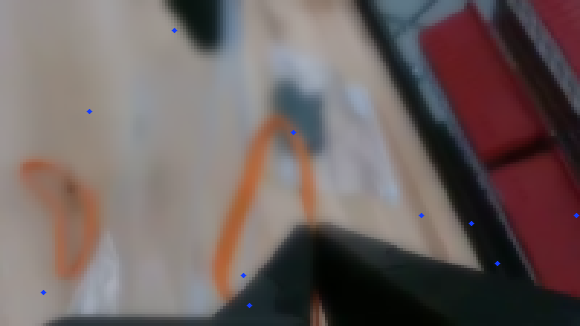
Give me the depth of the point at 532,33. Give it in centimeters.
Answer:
approximately 114.9cm
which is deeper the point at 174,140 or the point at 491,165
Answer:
the point at 491,165
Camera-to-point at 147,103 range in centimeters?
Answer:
approximately 29.7cm
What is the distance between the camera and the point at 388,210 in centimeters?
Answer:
approximately 40.4cm
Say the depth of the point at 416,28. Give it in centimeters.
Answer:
approximately 145.2cm
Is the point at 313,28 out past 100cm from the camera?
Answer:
no
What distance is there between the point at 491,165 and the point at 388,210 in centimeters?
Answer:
approximately 105.4cm
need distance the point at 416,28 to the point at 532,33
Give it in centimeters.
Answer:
approximately 40.8cm
